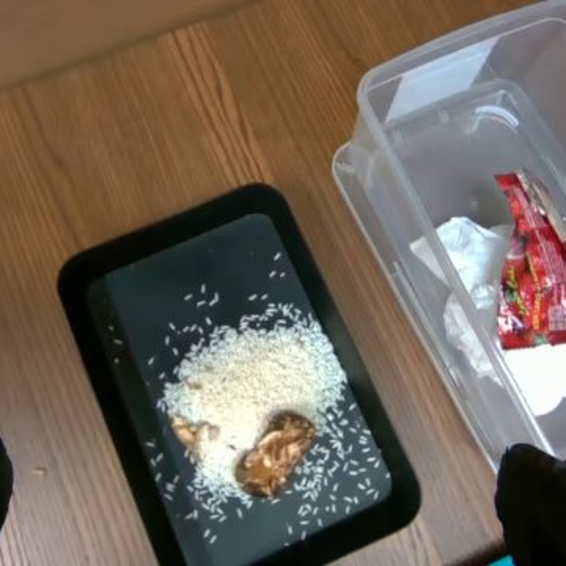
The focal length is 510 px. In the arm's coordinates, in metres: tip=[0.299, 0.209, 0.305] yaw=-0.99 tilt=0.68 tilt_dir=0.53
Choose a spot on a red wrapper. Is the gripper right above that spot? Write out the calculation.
Red wrapper: at (549, 307)
Spot straight below the gripper: (237, 416)
Error right in the picture ≈ 0.216 m
Error up in the picture ≈ 0.077 m
Picture right, in the arm's axes = (cos(yaw), sin(yaw)) = (cos(-0.99), sin(-0.99)) = (0.549, -0.836)
Picture up, in the arm's axes = (-sin(yaw), cos(yaw)) = (0.836, 0.549)
Move = error right × picture right + error up × picture up = 0.216 × (0.549, -0.836) + 0.077 × (0.836, 0.549) = (0.183, -0.138) m
New position = tip + move = (0.299, 0.209) + (0.183, -0.138) = (0.482, 0.071) m
Distance to move = √(0.183² + (-0.138)²) = 0.229 m
Lined up (within 0.02 m)? 0.229 ≥ 0.02, so no
